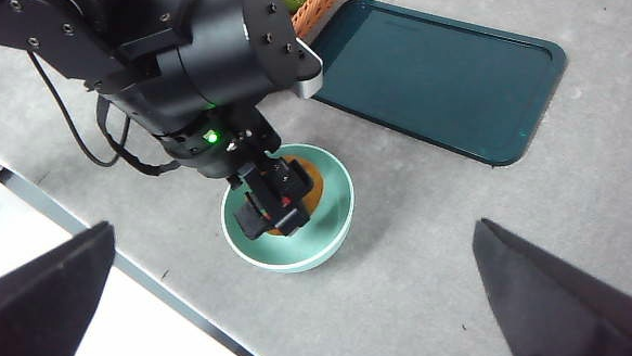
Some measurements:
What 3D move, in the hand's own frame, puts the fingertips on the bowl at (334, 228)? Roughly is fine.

36 millimeters right; 176 millimeters down; 264 millimeters forward.

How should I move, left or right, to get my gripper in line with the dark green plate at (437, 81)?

Right.

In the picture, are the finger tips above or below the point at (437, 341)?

Above.

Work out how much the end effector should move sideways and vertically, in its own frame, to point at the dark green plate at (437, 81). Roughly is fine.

155 millimeters right; 83 millimeters down.

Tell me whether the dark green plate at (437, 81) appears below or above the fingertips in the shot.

Above.

